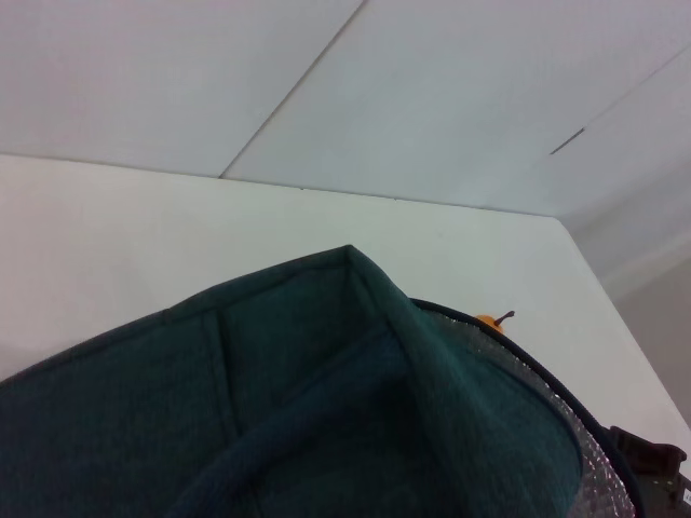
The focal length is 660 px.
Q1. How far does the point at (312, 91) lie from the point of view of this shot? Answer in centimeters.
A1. 46.6 cm.

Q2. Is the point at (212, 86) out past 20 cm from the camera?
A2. Yes.

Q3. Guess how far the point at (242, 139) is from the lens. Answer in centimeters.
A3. 48.7 cm.

